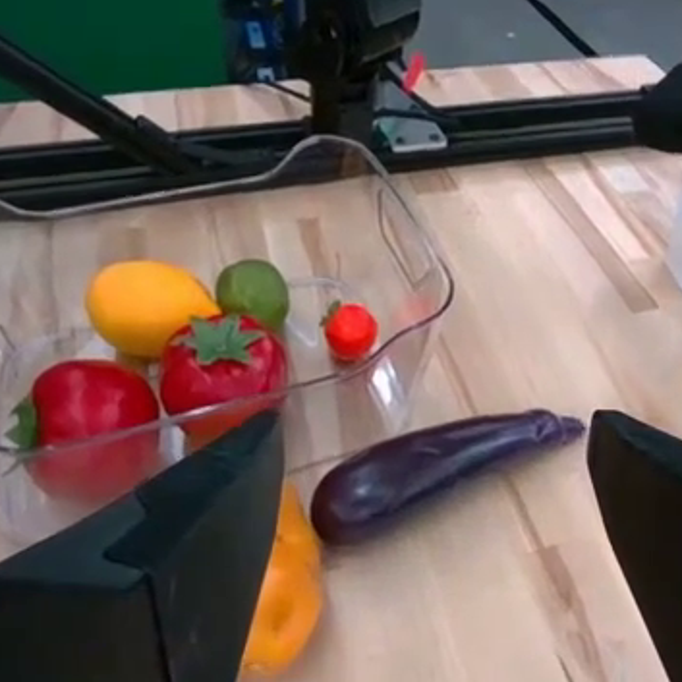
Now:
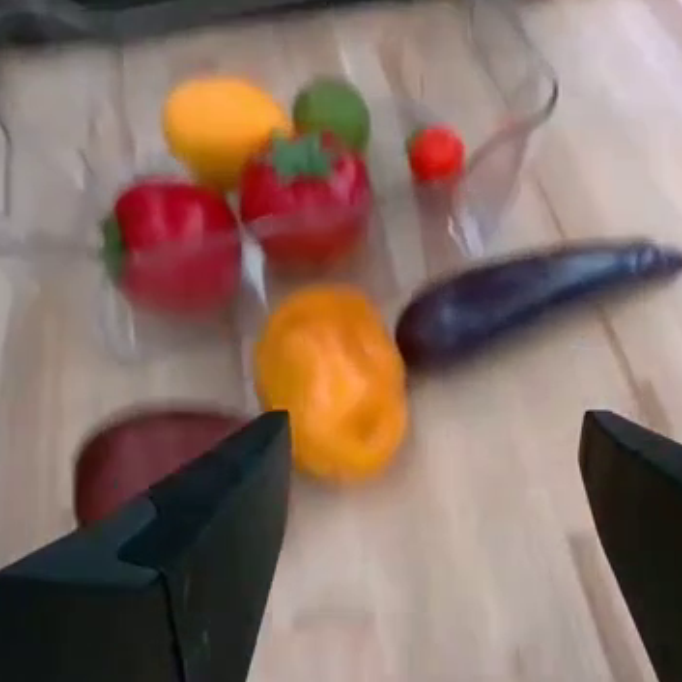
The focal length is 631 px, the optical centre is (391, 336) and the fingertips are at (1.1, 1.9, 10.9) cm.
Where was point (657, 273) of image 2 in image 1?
[557, 439]
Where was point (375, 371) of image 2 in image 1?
[290, 557]
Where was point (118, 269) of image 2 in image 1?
[30, 453]
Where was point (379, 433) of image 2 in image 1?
[293, 622]
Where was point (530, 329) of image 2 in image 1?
[442, 499]
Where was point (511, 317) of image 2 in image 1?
[424, 488]
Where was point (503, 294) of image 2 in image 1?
[416, 465]
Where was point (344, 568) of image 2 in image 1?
out of view
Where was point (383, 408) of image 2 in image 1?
[297, 595]
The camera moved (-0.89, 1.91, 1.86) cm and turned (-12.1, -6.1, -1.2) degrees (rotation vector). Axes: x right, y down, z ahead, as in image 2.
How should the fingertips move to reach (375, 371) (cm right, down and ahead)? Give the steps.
Match in image 1: (290, 557)
Lens distortion: small
Corrected for the turn = (290, 557) rotated by (12.1, 6.1, 1.2) degrees = (358, 413)
Disparity in y = 413 - 371 = 42 px
Pixels from centre = 413 - 336 = 77 px
Depth = (focal length × move down - pixels from centre × move ahead) / disparity = (631 × 1.91 - 77 × 1.86) / 42 = (1205.21 - 143.22) / 42 = 1061.99 / 42 = 25.3 cm
Right of the camera = (x - centre x) × depth / focal length = (375 - 391) × 25.3 / 631 = -0.6 cm
Down from the camera = (y - centre y) × depth / focal length = (371 - 336) × 25.3 / 631 = 1.4 cm
From the fingertips = (right, down, depth) - fingertips = (-0.6, 1.4, 25.3) - (1.1, 1.9, 10.9) = (-1.7, -0.5, 14.4) cm
Between the fingers? no
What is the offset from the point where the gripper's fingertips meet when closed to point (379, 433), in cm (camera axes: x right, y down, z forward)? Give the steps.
Match in image 1: (293, 622)
Lens distortion: small
Corrected for the turn = (293, 622) rotated by (12.1, 6.1, 1.2) degrees = (361, 470)
Disparity in y = 470 - 433 = 37 px
Pixels from centre = 470 - 336 = 134 px
Depth = (focal length × move down - pixels from centre × move ahead) / disparity = (631 × 1.91 - 134 × 1.86) / 37 = (1205.21 - 249.24) / 37 = 955.97 / 37 = 25.8 cm
Right of the camera = (x - centre x) × depth / focal length = (379 - 391) × 25.8 / 631 = -0.5 cm
Down from the camera = (y - centre y) × depth / focal length = (433 - 336) × 25.8 / 631 = 4.0 cm
From the fingertips = (right, down, depth) - fingertips = (-0.5, 4.0, 25.8) - (1.1, 1.9, 10.9) = (-1.6, 2.1, 14.9) cm
Between the fingers? no
